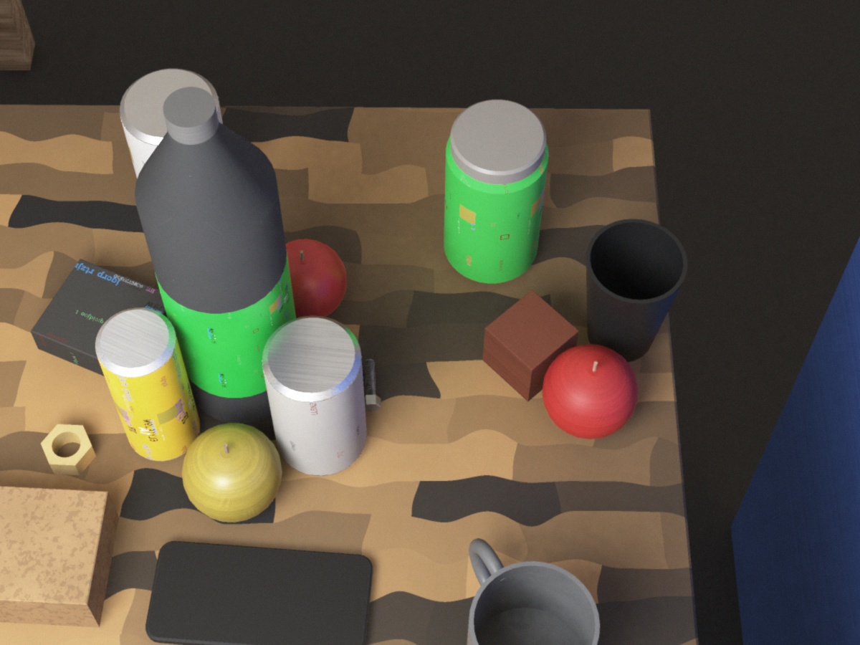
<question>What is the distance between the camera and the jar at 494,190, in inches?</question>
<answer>Approx. 41.6 inches.</answer>
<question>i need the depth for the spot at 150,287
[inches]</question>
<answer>Approx. 44.5 inches.</answer>
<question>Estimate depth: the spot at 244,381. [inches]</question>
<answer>Approx. 41.2 inches.</answer>
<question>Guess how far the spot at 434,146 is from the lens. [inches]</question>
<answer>Approx. 48.6 inches.</answer>
